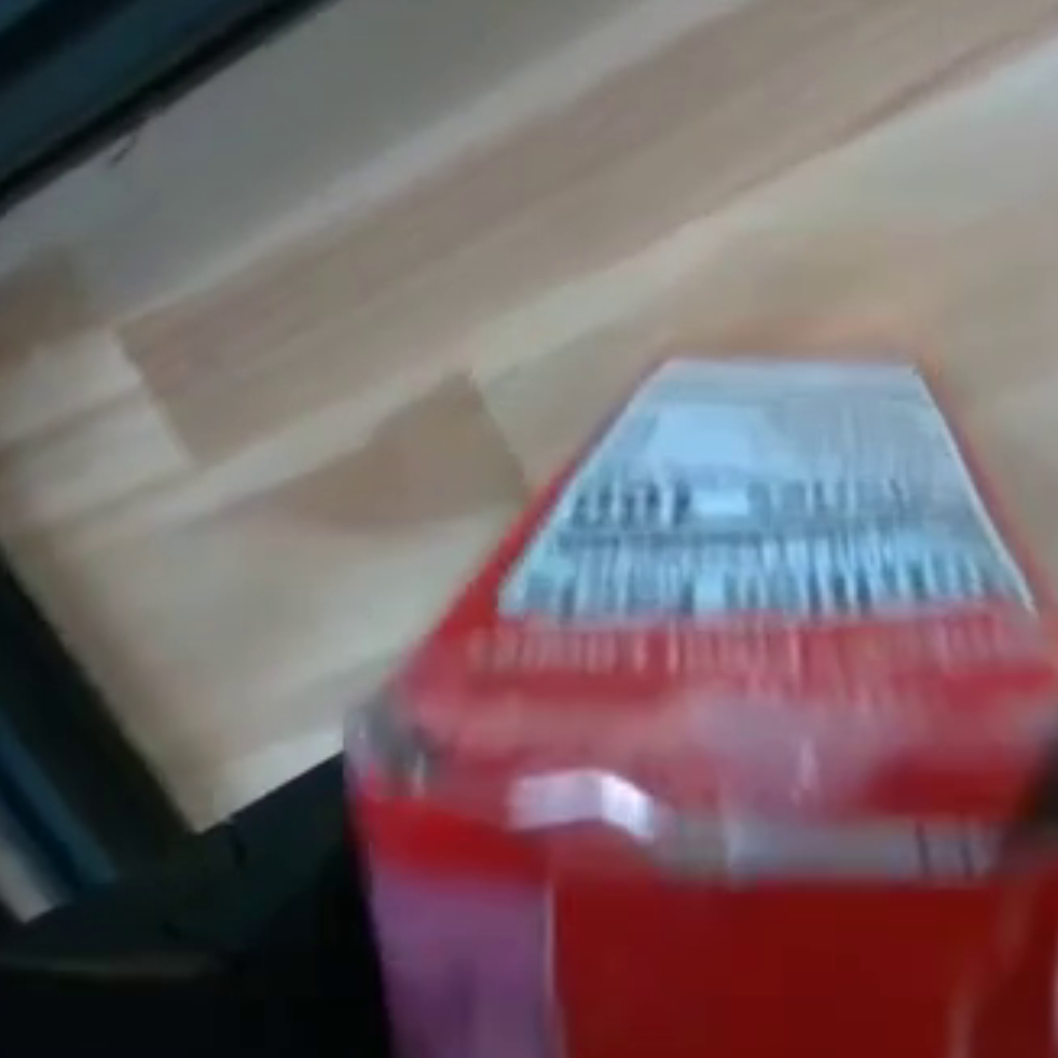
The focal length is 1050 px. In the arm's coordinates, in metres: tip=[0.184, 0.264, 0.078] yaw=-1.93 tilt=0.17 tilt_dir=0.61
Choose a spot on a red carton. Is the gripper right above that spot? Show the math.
Red carton: at (745, 768)
Going straight down, the gripper lands at: (785, 735)
Gap right in the image: about 0.000 m
Gap up in the image: about 0.022 m, ignoring height (the point only appears below the landing spot because of the viewpoint)
Image right, in the arm's axes = (cos(yaw), sin(yaw)) = (cos(-1.93), sin(-1.93)) = (-0.352, -0.936)
Image up, in the arm's axes = (-sin(yaw), cos(yaw)) = (0.936, -0.352)
Move = gap right * image right + gap up * image up = 0.000 * (-0.352, -0.936) + 0.022 * (0.936, -0.352) = (0.021, -0.008) m
New position = tip + move = (0.184, 0.264) + (0.021, -0.008) = (0.205, 0.256) m
Distance to move = sqrt(0.021^2 + (-0.008)^2) = 0.022 m
Lined up (within 0.02 m)? 0.022 >= 0.02, so no
